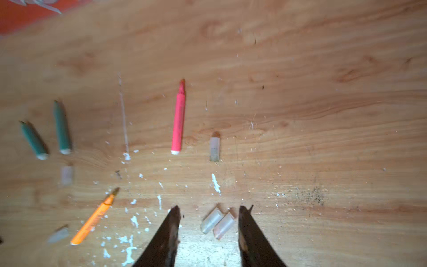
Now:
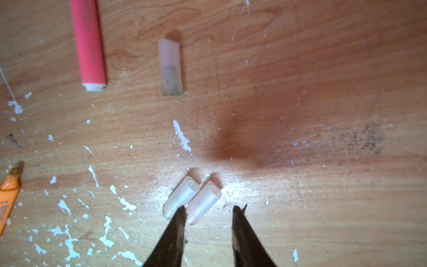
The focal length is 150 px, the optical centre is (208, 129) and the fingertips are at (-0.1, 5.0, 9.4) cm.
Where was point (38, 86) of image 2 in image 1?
[143, 147]
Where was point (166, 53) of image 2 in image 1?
[213, 142]
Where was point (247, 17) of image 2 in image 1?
[251, 130]
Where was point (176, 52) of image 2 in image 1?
[218, 141]
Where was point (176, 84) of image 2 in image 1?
[216, 156]
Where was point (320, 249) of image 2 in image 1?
out of view
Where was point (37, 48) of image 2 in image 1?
[148, 129]
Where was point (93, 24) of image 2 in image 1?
[181, 123]
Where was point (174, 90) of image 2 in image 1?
[215, 159]
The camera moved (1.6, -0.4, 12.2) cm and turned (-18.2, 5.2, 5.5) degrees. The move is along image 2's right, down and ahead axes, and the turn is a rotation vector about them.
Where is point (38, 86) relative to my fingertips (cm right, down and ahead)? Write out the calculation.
Match in image 1: (143, 147)
Lens distortion: small
With the camera's turn undone = (143, 147) rotated by (18.2, -5.2, -5.5) degrees = (125, 106)
Parallax in x = 125 − 38 = 87 px
Pixels from centre = 125 − 208 = -83 px
Depth = (focal length × move right − pixels from centre × move ahead) ÷ parallax = (150 × 1.6 − (-83) × 12.2) ÷ 87 = (240 − (-1012.6)) ÷ 87 = 1252.6 ÷ 87 = 14.4 cm
Right of the camera ≈ -16.5 cm
Down from the camera ≈ -3.8 cm
From the fingertips = (right, down, depth) − fingertips = (-16.5, -3.8, 14.4) − (-0.1, 5.0, 9.4) = (-16.4, -8.8, 5.0) cm
Between the fingers? no
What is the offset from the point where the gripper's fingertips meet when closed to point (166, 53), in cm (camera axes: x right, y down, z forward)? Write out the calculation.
Match in image 1: (213, 142)
Lens distortion: small, but non-square pixels can throw off triangulation
Depth ≈ 10.5 cm
Right of the camera ≈ -3.0 cm
Down from the camera ≈ -5.0 cm
From the fingertips = (right, down, depth) − fingertips = (-3.0, -5.0, 10.5) − (-0.1, 5.0, 9.4) = (-2.9, -10.0, 1.1) cm
Between the fingers? no
